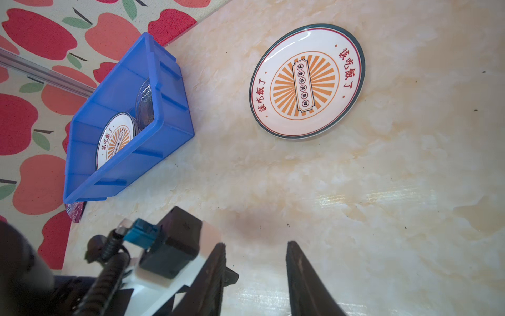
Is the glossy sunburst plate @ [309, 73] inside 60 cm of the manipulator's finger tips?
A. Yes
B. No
A.

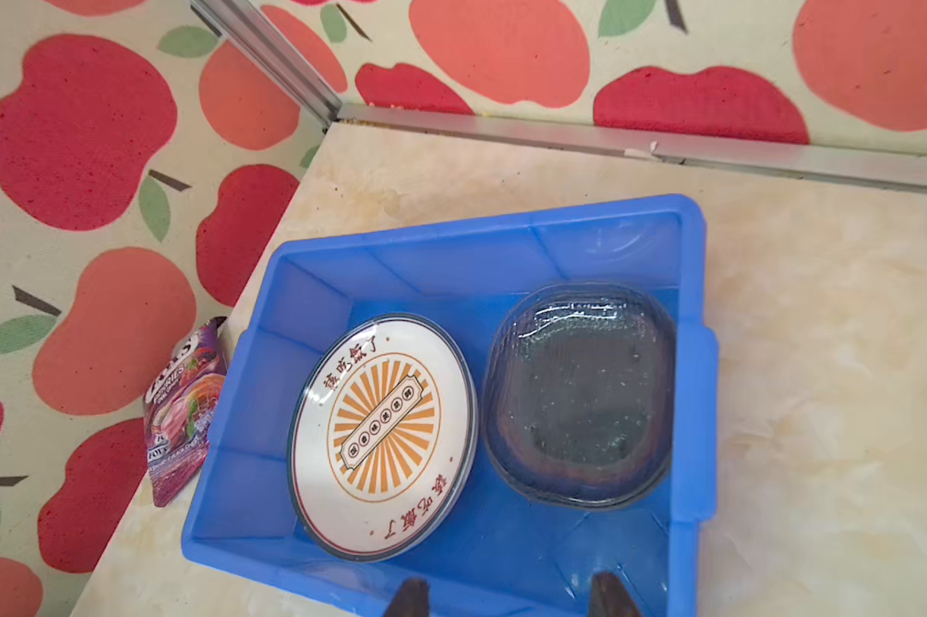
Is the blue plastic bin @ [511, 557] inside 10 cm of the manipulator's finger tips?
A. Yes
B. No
B.

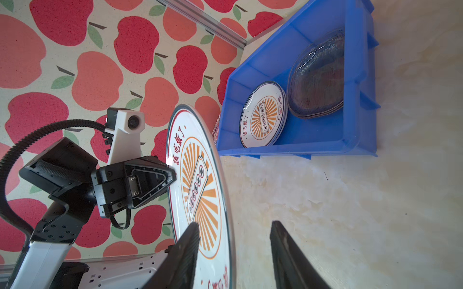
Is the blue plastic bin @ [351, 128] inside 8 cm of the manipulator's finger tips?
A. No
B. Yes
A.

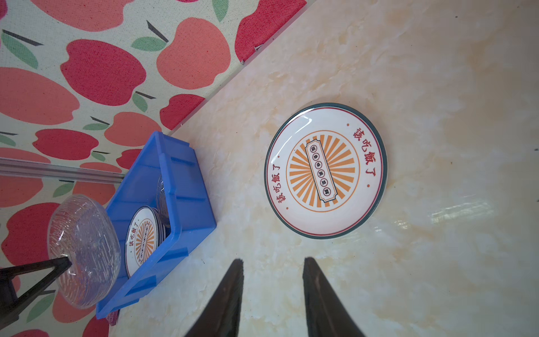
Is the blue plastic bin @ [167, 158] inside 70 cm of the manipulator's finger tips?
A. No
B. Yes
B.

